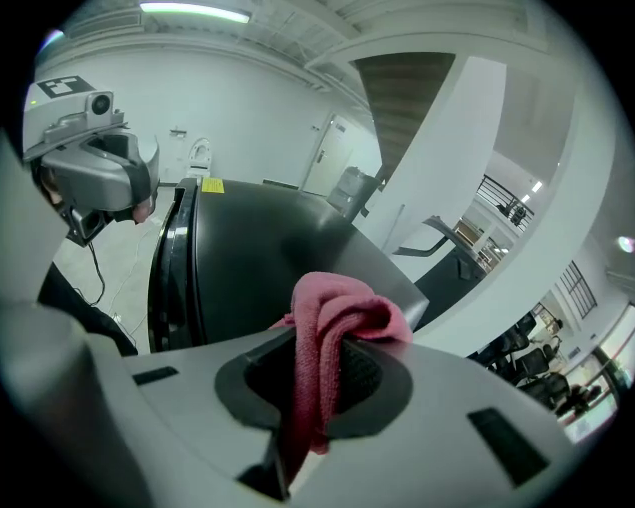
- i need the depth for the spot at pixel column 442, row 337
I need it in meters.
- Looks like 0.584 m.
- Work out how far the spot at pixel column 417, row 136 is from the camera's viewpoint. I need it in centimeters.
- About 78.9 cm from the camera.
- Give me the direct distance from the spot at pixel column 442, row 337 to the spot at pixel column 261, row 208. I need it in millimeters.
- Estimated: 957 mm.
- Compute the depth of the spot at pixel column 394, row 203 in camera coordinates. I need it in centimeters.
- About 111.1 cm from the camera.
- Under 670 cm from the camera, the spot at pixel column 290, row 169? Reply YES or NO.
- YES
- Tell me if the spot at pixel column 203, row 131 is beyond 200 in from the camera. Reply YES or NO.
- NO
